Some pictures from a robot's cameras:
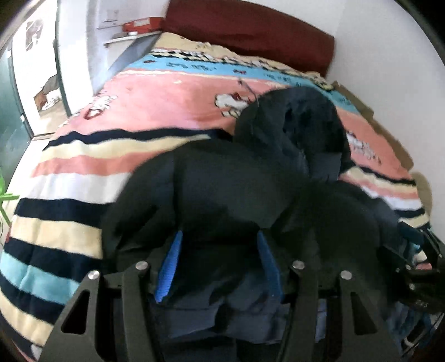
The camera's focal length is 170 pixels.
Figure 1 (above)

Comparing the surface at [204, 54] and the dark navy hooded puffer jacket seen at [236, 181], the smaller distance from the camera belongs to the dark navy hooded puffer jacket seen at [236, 181].
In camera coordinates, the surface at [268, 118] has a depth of 26.6 centimeters.
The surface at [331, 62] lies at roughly 101.7 centimeters from the camera.
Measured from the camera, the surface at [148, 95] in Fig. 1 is 41.9 centimeters away.
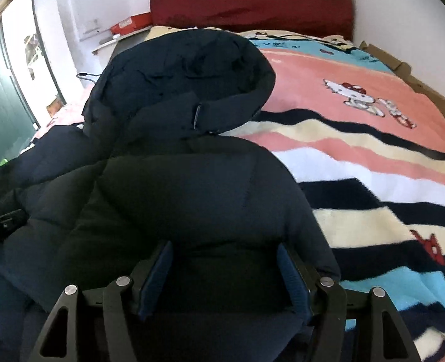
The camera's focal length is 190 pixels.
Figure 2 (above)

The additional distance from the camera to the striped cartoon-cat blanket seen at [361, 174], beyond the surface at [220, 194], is 8.3 centimeters.
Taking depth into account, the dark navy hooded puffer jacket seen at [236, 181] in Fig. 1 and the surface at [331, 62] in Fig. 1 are 177.7 centimeters apart.
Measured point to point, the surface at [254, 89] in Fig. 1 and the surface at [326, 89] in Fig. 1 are 81.3 centimeters apart.
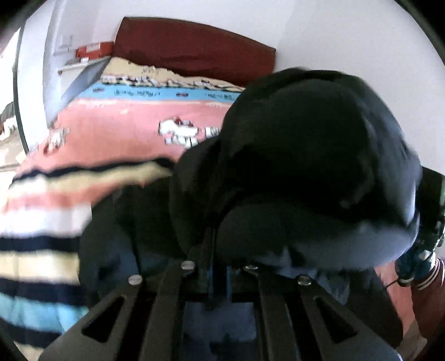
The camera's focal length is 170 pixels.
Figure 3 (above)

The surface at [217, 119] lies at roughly 68.3 centimeters from the camera.
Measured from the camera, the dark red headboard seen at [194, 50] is 104.5 centimeters away.
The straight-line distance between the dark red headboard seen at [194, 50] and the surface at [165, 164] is 125.8 centimeters.
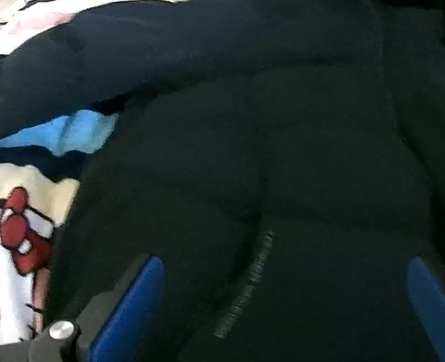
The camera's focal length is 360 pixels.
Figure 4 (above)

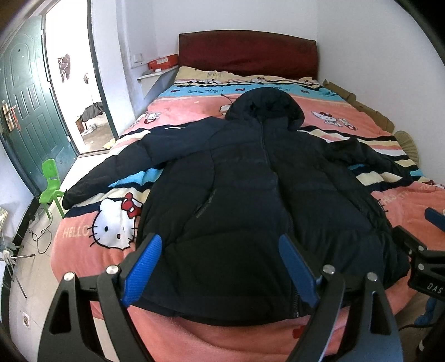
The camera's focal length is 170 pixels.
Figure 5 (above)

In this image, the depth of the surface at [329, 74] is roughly 116.8 centimeters.
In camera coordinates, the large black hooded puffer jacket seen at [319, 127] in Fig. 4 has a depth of 28.9 centimeters.
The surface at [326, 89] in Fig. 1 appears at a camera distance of 93.9 centimeters.
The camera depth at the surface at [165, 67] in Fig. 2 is 30.2 centimeters.
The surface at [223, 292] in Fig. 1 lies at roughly 10.8 centimeters from the camera.
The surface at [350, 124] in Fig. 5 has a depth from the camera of 72.3 centimeters.
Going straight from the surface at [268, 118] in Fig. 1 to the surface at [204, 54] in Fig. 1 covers 96.3 centimeters.
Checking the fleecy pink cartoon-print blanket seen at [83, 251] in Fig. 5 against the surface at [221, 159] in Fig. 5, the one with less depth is the fleecy pink cartoon-print blanket seen at [83, 251] in Fig. 5.
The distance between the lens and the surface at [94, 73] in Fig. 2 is 96.6 centimeters.
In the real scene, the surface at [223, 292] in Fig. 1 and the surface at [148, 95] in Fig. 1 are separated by 51.1 centimeters, point to point.
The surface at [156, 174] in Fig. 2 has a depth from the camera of 12.3 centimeters.
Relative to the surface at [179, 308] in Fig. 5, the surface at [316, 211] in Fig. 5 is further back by 9.7 centimeters.
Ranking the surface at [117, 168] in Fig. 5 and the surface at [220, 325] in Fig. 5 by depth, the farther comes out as the surface at [117, 168] in Fig. 5.
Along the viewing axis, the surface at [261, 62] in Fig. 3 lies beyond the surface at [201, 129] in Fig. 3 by 70.5 centimeters.
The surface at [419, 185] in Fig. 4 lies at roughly 24.5 centimeters from the camera.
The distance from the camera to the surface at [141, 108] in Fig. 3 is 59.0 centimeters.
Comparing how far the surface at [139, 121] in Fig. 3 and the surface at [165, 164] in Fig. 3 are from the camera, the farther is the surface at [139, 121] in Fig. 3.
